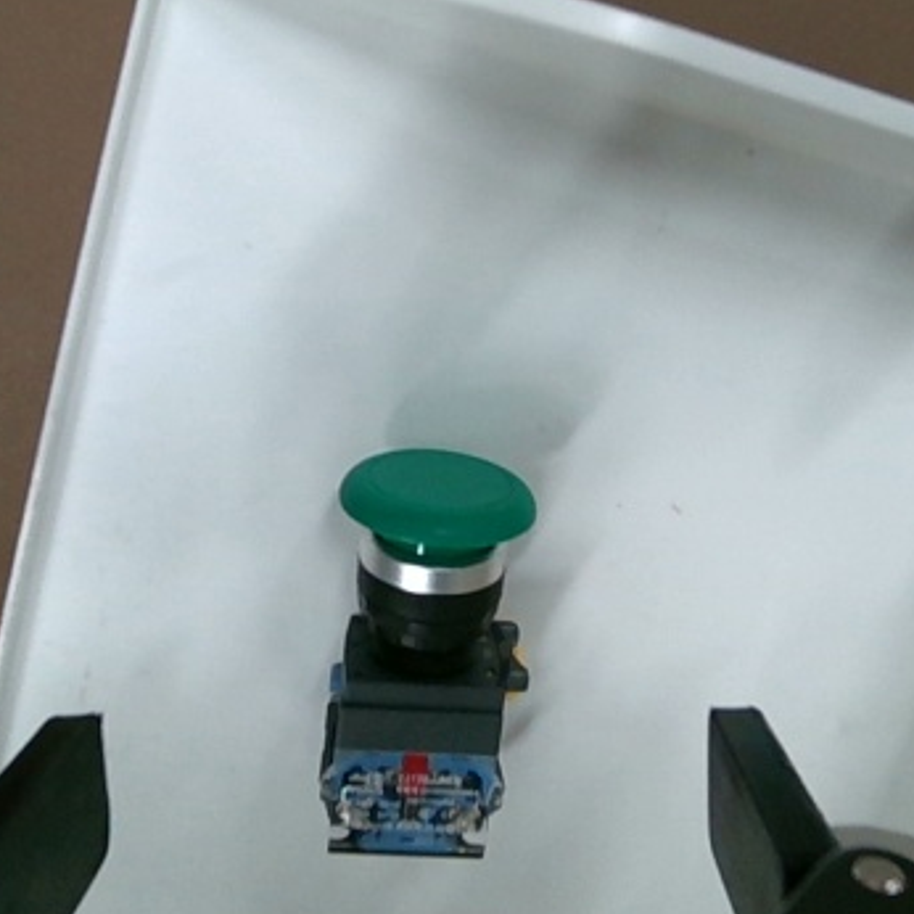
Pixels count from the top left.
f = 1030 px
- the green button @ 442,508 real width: 0.037 meters.
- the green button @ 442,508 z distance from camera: 0.194 meters.
